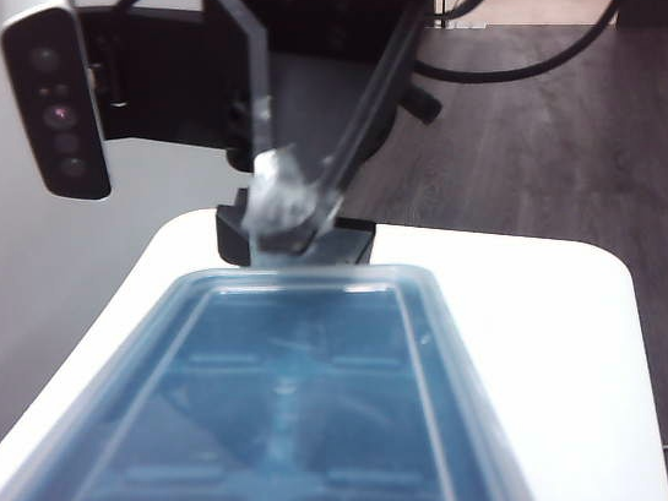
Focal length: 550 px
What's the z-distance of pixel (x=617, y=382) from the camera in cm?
about 38.8 cm
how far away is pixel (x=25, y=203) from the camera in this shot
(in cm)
about 76.2 cm
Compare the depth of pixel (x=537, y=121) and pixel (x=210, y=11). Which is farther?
pixel (x=537, y=121)
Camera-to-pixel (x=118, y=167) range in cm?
about 91.4 cm
